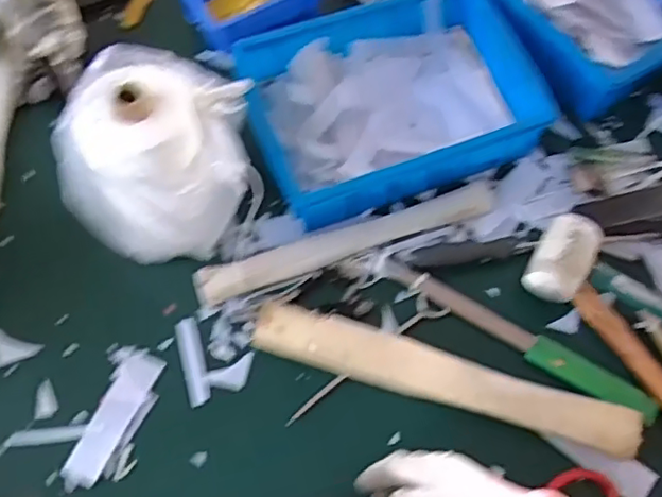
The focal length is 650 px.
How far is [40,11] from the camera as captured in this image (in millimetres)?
734

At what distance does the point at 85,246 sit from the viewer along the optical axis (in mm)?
655

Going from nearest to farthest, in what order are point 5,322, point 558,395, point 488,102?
point 558,395
point 5,322
point 488,102

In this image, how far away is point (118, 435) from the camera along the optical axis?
563 millimetres

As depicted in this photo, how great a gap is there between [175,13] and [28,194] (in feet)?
0.92

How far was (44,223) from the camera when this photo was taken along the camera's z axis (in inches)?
26.23

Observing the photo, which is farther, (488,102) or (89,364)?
(488,102)

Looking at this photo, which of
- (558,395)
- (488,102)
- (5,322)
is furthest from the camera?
(488,102)

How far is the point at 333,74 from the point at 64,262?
0.33m

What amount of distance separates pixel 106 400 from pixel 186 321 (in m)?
0.10

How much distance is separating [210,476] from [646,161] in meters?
0.52

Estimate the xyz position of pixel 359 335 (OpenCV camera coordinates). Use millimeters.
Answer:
(25, 76, 572)

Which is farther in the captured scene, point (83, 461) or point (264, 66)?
point (264, 66)

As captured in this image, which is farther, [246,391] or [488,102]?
[488,102]

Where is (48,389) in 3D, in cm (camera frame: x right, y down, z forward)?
(-24.8, 12.3, 58.8)

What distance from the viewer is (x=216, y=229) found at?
0.57 m

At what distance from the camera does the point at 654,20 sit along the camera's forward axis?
68.7cm

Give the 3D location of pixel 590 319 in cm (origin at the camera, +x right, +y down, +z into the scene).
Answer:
(24.2, 6.6, 59.8)

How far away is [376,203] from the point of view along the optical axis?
0.64m

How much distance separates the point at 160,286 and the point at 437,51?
38.5cm

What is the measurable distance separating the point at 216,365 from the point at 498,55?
432mm

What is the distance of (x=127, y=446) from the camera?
56.1cm

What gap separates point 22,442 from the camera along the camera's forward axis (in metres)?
0.57
